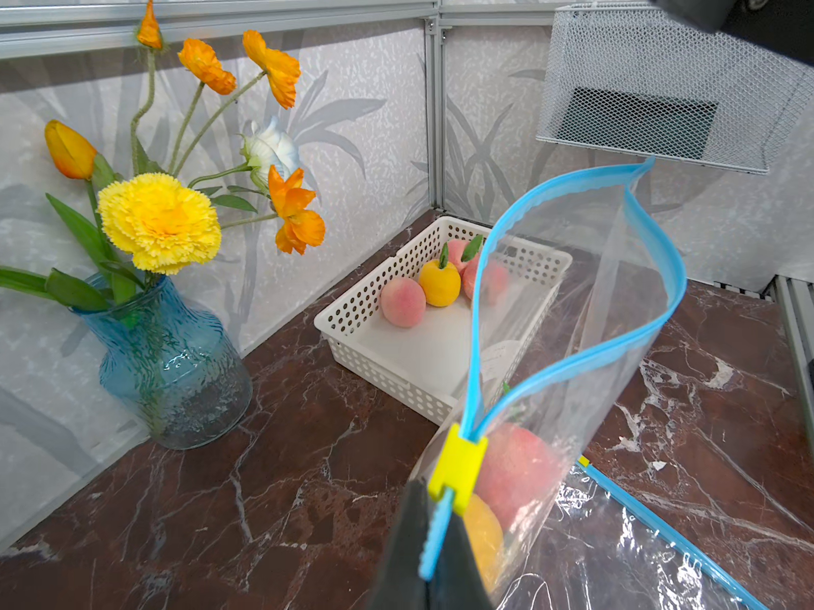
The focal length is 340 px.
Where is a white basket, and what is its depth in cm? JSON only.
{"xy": [406, 377], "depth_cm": 39.0}
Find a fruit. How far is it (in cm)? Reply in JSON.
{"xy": [403, 295], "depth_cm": 52.7}
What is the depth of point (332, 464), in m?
0.40
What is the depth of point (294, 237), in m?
0.30
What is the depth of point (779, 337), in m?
0.53
